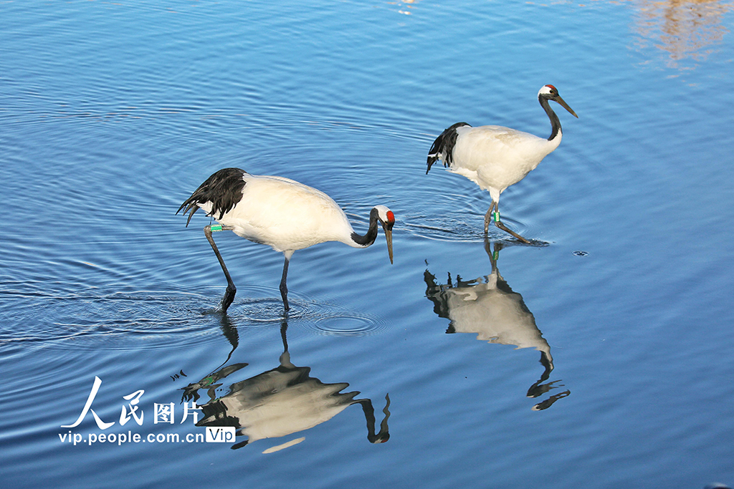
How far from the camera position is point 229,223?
50.6 feet

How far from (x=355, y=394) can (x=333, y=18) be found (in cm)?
2150

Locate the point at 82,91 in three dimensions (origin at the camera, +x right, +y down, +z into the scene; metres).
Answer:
(-4.36, -2.35, 25.62)

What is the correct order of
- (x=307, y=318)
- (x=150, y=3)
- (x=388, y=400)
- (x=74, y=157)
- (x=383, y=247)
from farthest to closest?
(x=150, y=3)
(x=74, y=157)
(x=383, y=247)
(x=307, y=318)
(x=388, y=400)

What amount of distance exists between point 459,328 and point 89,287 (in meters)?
3.41

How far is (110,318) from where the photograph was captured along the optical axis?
14.3 m

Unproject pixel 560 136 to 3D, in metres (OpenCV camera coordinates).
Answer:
(2.11, -1.18, 18.17)

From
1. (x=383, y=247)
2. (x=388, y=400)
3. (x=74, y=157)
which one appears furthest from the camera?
(x=74, y=157)

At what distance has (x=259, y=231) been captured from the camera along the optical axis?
15.1m

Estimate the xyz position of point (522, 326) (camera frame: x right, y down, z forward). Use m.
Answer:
(1.38, 0.72, 14.77)

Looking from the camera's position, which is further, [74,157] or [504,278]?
[74,157]

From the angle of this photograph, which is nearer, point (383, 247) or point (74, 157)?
point (383, 247)

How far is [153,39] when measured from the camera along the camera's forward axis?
30.5 m

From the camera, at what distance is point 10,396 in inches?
476

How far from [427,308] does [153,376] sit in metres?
3.48

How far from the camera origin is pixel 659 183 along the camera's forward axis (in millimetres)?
20469

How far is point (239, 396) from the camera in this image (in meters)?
12.4

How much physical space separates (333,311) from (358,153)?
7.70m

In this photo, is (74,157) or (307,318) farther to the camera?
(74,157)

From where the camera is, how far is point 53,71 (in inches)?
1062

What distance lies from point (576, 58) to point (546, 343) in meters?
15.9

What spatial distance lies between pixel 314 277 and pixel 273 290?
676mm

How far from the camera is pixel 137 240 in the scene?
1741 centimetres
